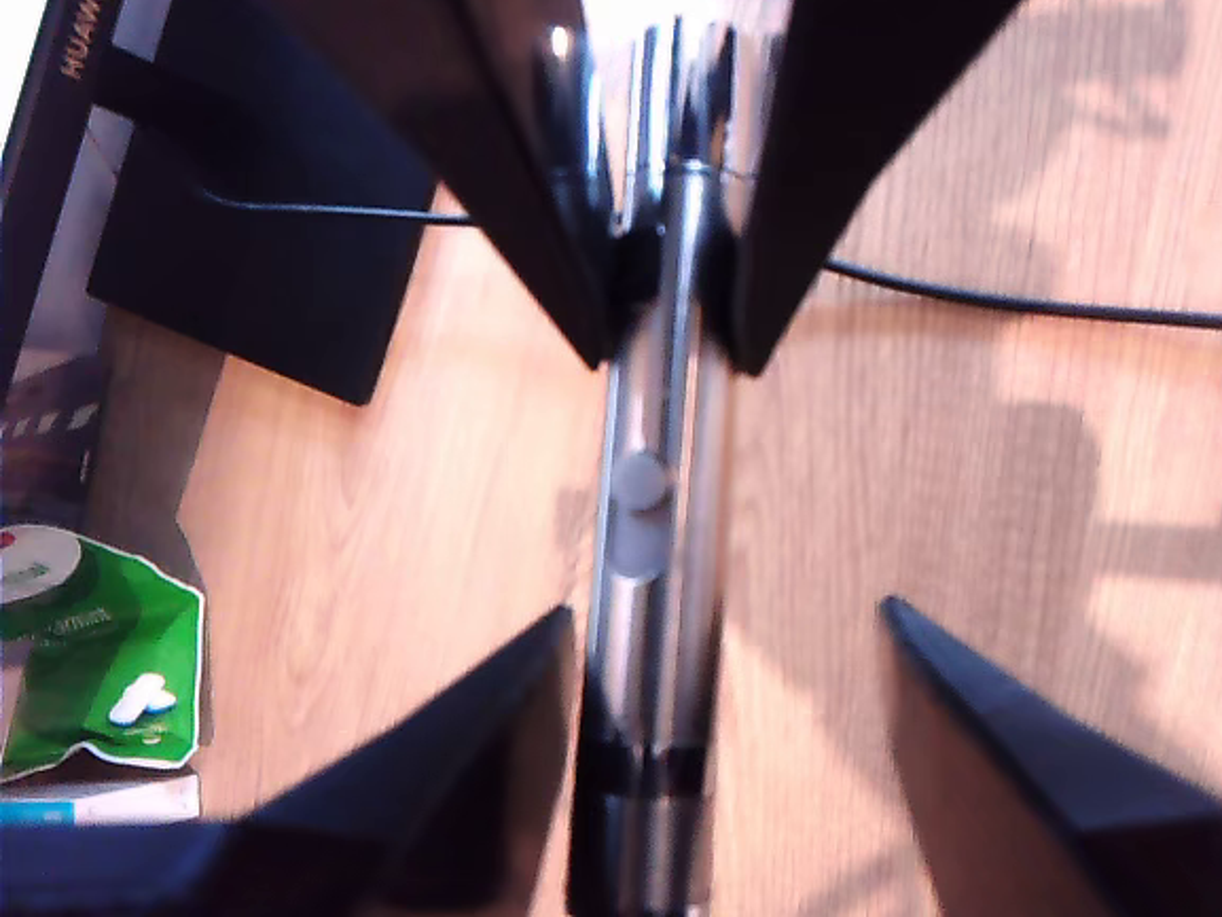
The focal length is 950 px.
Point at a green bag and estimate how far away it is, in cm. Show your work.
Pixel: (115, 630)
Opposite edges: (101, 545), (101, 757)
Size in pixels = 757 - 545 = 212 px
Physical size ~ 8.8 cm
Distance from the camera = focal length * physical size / size in pixels = 950 * 8.8 / 212 = 39.4 cm
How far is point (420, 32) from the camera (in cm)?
7.5
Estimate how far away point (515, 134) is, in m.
0.085
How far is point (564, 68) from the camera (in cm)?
9.9
